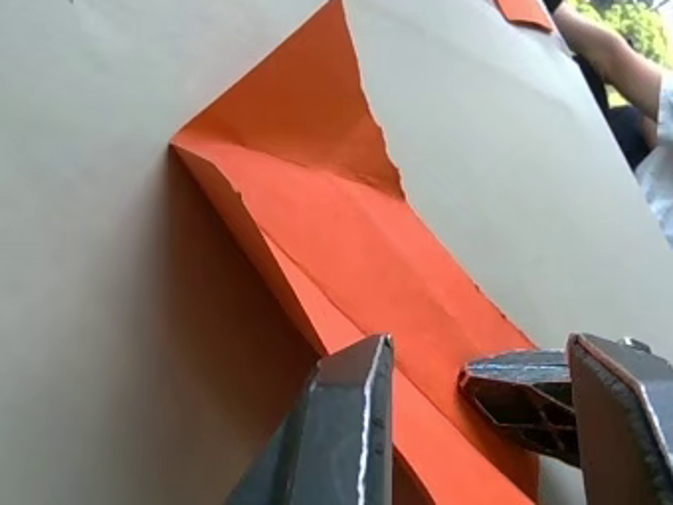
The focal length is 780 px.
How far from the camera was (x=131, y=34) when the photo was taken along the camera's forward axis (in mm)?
190

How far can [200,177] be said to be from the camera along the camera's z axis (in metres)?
0.171

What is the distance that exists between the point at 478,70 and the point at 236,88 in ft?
0.827

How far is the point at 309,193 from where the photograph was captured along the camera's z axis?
0.687 ft

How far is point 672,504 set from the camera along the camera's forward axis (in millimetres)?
63

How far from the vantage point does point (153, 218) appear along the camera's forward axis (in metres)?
0.162

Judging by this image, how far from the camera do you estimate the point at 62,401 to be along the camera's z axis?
4.92 inches

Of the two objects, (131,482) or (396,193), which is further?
(396,193)

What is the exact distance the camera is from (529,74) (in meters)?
0.528

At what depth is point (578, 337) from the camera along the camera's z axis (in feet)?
0.321

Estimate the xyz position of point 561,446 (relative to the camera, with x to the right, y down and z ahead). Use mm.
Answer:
(65, 56, 217)

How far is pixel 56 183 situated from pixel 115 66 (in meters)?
0.042

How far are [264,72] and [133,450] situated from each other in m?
0.103

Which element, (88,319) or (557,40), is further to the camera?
(557,40)

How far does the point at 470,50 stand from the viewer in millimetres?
426

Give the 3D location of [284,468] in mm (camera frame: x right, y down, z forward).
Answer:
(-5, 20, 71)

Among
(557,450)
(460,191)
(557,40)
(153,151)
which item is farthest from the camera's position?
(557,40)

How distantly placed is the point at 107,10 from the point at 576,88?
0.522 meters

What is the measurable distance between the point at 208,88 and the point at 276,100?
0.055ft

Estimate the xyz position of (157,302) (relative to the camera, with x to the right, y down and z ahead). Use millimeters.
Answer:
(-33, 10, 150)

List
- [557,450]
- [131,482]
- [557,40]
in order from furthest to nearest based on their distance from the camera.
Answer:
[557,40] → [557,450] → [131,482]
